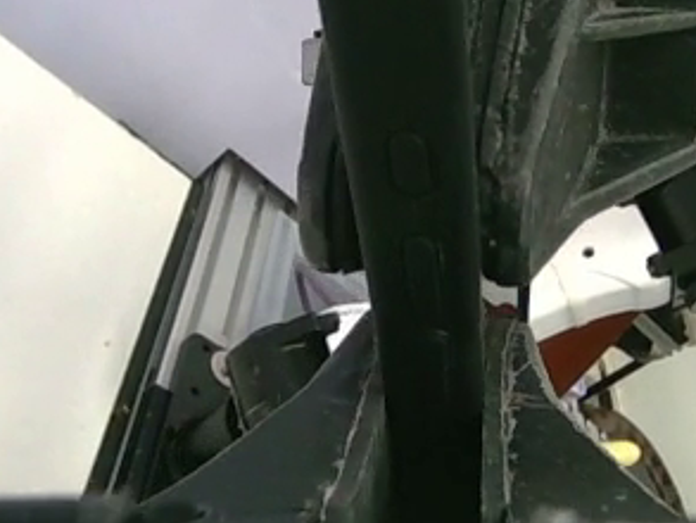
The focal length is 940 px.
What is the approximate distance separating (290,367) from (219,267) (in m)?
0.235

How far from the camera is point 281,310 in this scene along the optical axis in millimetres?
785

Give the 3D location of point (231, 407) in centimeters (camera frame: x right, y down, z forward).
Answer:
(-7.2, 9.3, 61.4)

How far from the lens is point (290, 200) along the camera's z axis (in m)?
0.876

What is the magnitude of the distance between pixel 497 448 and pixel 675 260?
1.406 feet

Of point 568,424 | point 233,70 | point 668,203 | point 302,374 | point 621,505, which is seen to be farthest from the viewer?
point 233,70

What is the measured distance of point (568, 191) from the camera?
0.131m

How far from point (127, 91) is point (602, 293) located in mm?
465

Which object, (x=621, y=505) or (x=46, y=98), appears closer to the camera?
(x=621, y=505)

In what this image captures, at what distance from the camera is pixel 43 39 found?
2.523 ft

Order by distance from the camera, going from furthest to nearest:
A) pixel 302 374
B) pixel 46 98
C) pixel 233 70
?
pixel 233 70, pixel 46 98, pixel 302 374

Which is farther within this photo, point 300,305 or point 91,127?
point 300,305

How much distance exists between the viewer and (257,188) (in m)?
0.846

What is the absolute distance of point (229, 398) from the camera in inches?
24.60

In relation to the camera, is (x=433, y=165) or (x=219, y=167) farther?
(x=219, y=167)

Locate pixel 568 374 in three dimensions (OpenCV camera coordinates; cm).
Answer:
(21.9, 11.2, 91.2)

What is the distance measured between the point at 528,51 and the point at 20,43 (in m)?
0.739

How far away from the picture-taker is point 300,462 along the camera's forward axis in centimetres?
8.9

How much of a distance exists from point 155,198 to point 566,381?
17.19 inches

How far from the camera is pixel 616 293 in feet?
1.646

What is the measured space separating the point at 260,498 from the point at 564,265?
0.445 meters

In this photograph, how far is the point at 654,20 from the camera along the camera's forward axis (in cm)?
13.8

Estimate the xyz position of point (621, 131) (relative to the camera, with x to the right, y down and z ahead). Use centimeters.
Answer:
(4.4, -2.1, 14.7)
